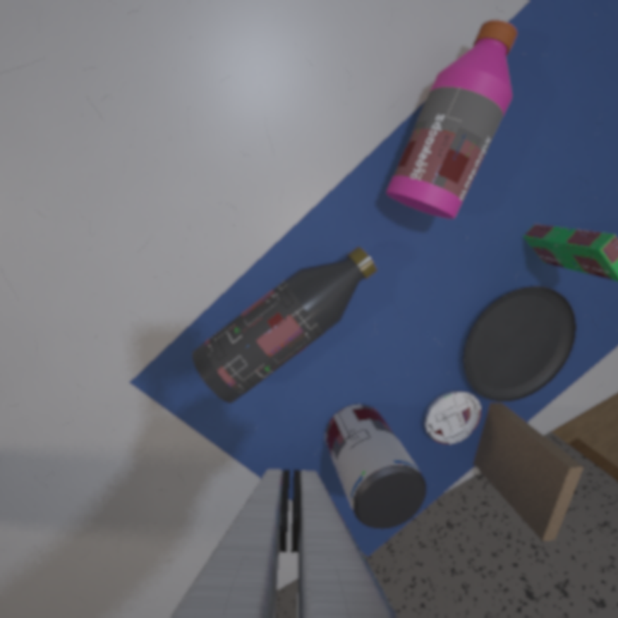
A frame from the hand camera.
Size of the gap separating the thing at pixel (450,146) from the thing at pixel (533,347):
12.6 cm
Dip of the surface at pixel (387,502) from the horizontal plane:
0°
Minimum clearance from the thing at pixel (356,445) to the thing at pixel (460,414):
5.0 cm
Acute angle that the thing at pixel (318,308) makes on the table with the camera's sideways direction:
36°
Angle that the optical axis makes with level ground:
68°
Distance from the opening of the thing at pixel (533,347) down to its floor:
0.9 cm
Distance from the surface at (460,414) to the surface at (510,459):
7.0 cm
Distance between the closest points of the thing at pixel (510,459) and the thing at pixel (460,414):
2.1 cm
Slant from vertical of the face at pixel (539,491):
0°
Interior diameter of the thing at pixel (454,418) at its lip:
6.7 cm
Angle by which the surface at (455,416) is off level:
1°
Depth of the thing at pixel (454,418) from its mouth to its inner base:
1.1 cm
